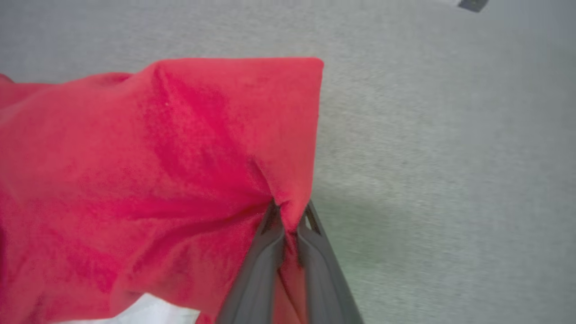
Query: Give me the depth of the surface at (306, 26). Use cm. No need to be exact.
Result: It's 20 cm away.
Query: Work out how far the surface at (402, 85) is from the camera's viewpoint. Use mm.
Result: I'd estimate 185 mm.
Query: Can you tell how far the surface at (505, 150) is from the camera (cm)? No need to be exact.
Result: 18 cm, roughly.
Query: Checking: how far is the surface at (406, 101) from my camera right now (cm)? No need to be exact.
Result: That's 18 cm.
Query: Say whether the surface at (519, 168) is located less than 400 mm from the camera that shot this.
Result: Yes.
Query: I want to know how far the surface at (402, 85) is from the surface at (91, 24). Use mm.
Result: About 270 mm.
